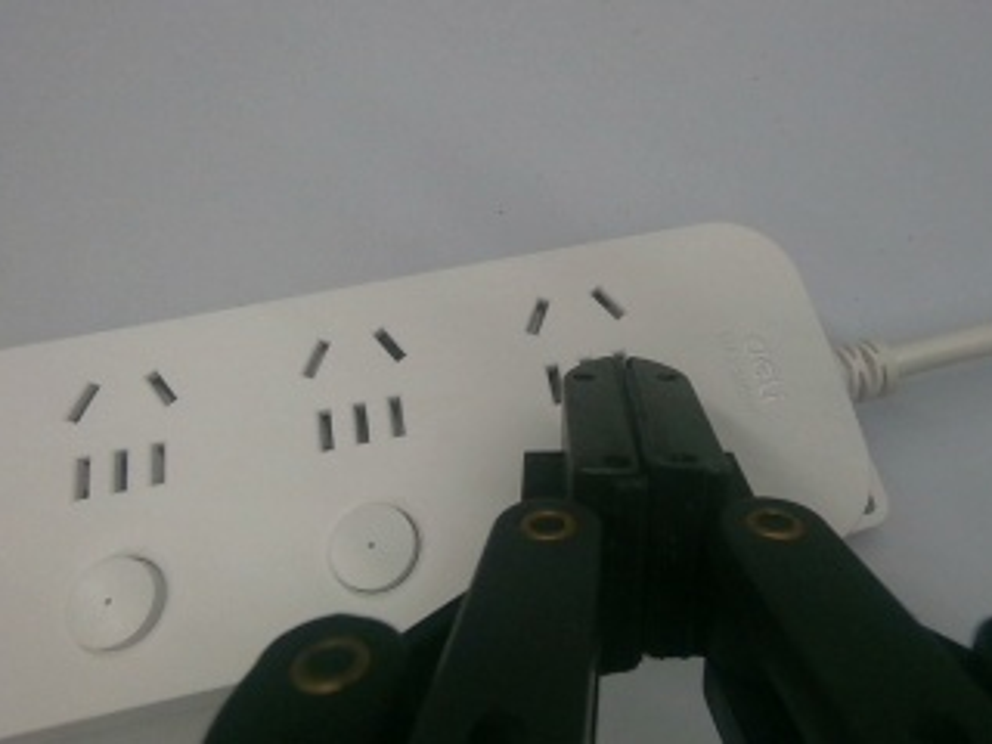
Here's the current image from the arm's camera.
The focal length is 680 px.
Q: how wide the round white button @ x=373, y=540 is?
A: about 1.4 centimetres
